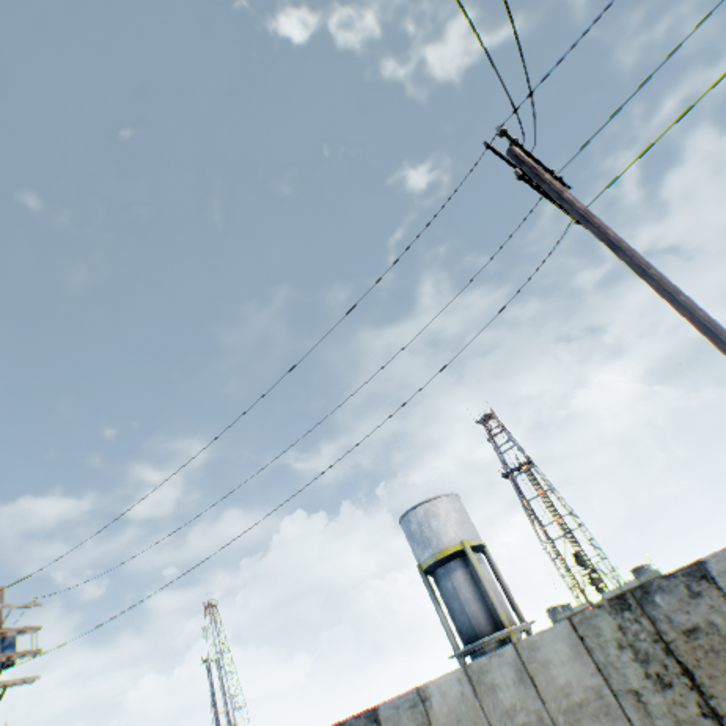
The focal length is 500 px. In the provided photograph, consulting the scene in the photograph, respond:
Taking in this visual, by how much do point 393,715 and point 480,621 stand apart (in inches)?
732

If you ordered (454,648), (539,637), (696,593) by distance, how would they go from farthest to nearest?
1. (454,648)
2. (539,637)
3. (696,593)

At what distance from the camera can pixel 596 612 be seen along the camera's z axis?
10123 mm

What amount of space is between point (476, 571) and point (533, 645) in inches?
775

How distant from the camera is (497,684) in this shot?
34.9ft

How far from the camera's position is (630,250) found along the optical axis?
7.26 m

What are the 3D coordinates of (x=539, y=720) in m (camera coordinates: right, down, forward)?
(3.17, 6.61, 10.09)

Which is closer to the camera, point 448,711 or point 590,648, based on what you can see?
point 590,648

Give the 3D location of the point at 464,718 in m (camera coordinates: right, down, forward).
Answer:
(1.92, 7.13, 10.75)

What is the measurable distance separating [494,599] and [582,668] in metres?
19.7

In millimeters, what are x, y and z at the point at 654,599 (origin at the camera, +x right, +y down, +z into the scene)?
(5034, 4144, 9744)

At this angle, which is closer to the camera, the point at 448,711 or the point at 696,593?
the point at 696,593

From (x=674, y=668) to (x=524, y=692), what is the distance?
2652mm

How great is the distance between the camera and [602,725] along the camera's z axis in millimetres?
9604

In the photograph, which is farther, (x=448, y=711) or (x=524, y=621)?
(x=524, y=621)

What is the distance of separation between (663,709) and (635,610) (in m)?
1.46

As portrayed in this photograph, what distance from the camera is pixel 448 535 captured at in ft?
99.2

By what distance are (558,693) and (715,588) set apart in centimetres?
336

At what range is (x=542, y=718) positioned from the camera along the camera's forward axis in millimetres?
10075

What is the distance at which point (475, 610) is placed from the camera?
93.6 feet

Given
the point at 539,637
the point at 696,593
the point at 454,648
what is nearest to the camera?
the point at 696,593

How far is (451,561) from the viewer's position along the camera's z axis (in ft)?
98.3

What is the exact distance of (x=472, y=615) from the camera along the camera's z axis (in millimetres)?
28502
